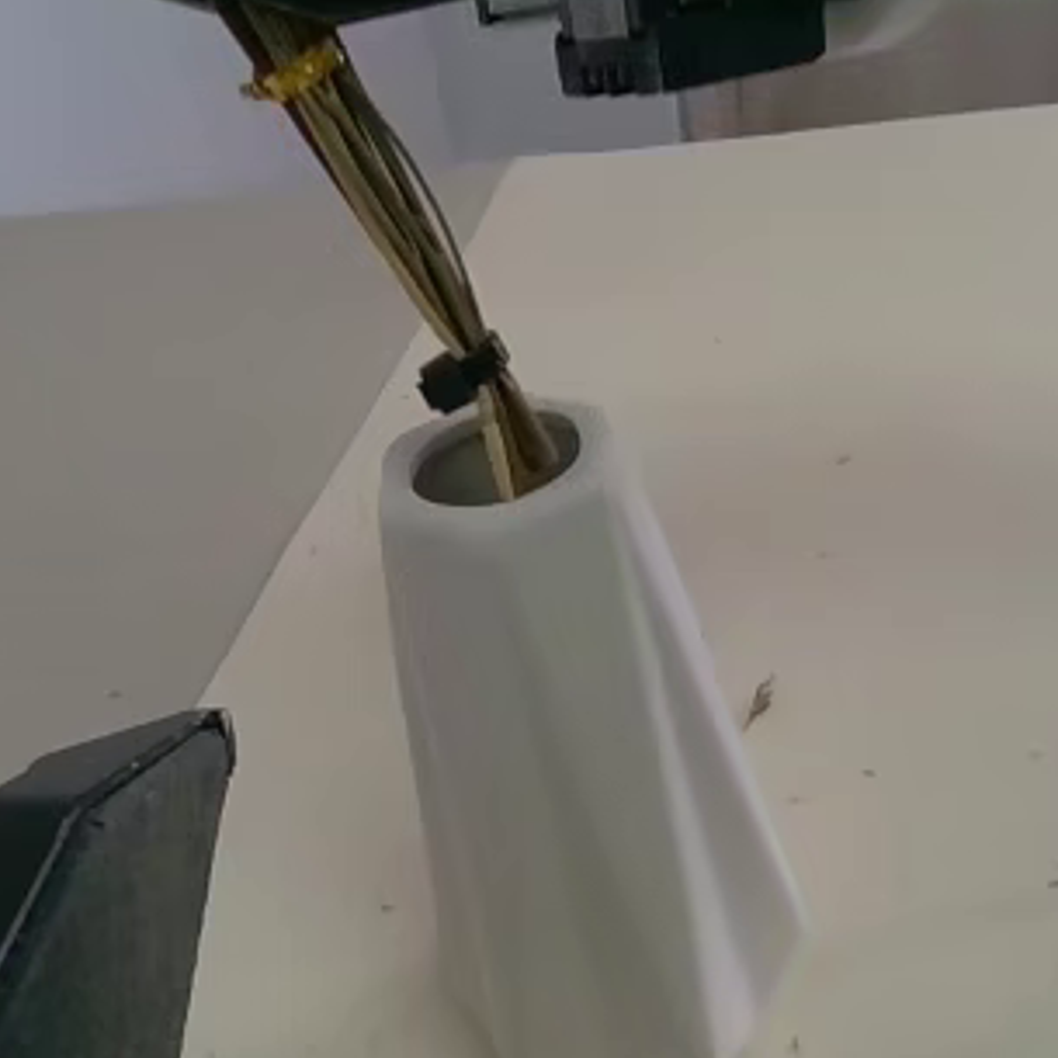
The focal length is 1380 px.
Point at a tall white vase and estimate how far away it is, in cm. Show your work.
Pixel: (612, 889)
Edge pixels: (417, 786), (734, 728)
Apparent span = sqrt((734 - 417)**2 + (786 - 728)**2) = 322 px
Real span ~ 6.2 cm
Depth = focal length * real span / apparent span = 1380 * 6.2 / 322 = 26.6 cm
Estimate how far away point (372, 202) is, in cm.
18.4
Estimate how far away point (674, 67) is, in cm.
17.7
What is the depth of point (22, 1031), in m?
0.065
